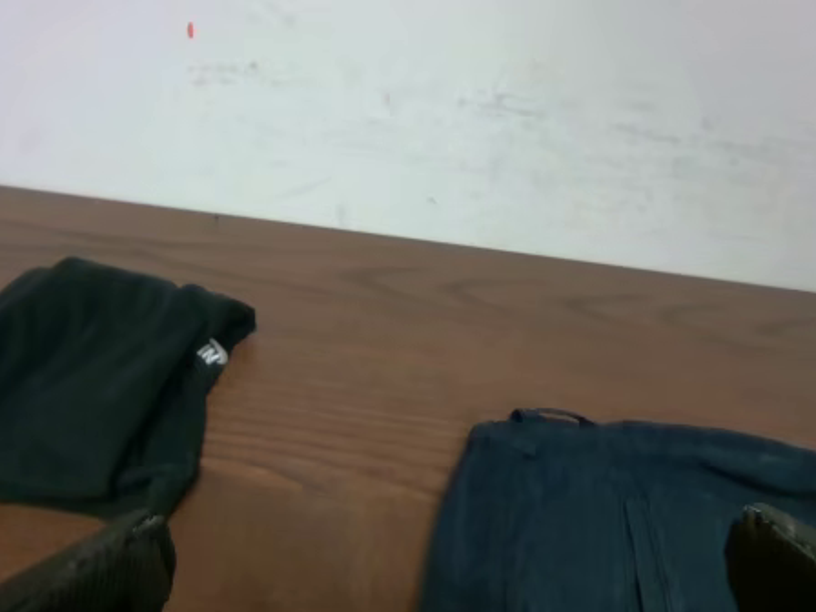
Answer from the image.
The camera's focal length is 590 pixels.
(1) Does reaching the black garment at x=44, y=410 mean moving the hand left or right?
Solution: left
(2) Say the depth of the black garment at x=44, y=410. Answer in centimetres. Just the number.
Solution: 30.1
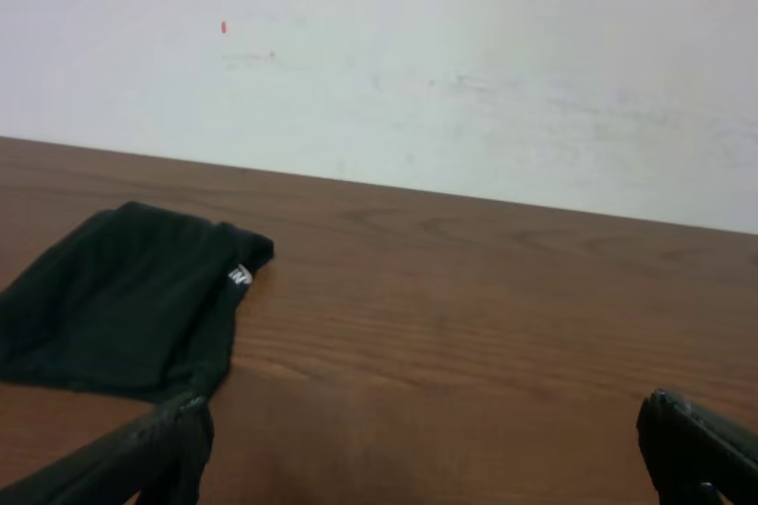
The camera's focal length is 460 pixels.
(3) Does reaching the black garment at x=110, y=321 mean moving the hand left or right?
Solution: left
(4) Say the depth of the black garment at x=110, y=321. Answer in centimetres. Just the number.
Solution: 29.8
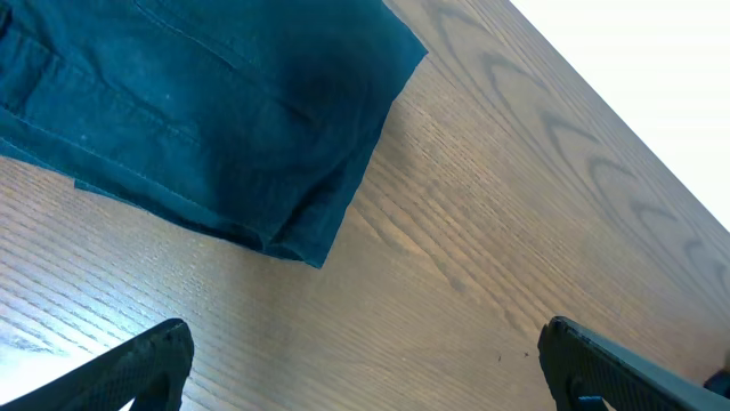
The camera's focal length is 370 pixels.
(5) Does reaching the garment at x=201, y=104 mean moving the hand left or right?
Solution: left
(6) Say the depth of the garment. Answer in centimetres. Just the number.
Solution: 24.9
